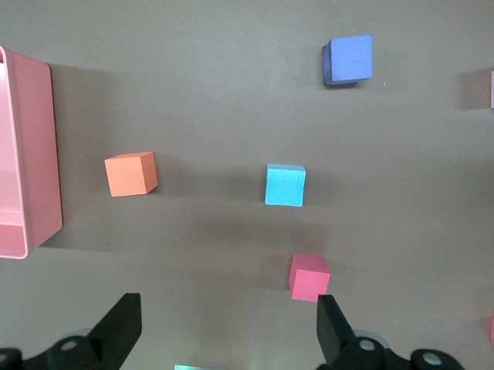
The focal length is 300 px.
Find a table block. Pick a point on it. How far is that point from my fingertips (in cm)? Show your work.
Where the fingertips would meet: at (230, 301), depth ~ 16.4 cm
Table block: at (309, 271), depth ~ 51.4 cm
Ahead = object depth - fingertip depth = 51.4 - 16.4 = 35.0 cm
Right of the fingertips ~ 11.4 cm
Down from the fingertips ~ 8.1 cm
Straight-line distance = sqrt(ahead**2 + right**2 + down**2) = sqrt(35.0**2 + 11.4**2 + 8.1**2) = 37.7 cm
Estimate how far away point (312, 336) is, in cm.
61.5
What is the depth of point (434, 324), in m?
0.598
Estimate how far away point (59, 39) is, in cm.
48.9
